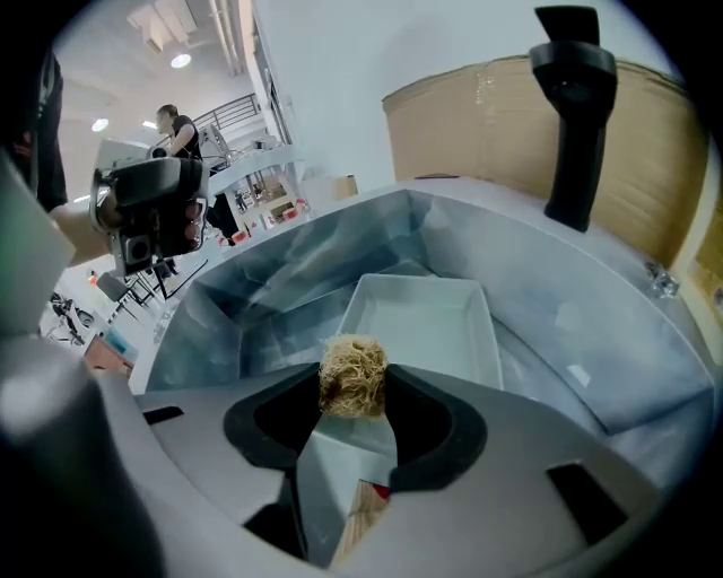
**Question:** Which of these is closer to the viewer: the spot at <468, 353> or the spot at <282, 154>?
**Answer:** the spot at <468, 353>

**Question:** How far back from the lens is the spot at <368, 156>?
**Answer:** approx. 53.9 cm

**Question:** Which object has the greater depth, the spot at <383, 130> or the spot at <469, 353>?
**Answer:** the spot at <383, 130>

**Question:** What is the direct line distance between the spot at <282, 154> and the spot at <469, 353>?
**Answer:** approx. 121.2 cm

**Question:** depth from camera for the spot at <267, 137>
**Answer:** approx. 94.5 cm

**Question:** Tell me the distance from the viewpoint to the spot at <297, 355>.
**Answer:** approx. 20.3 cm

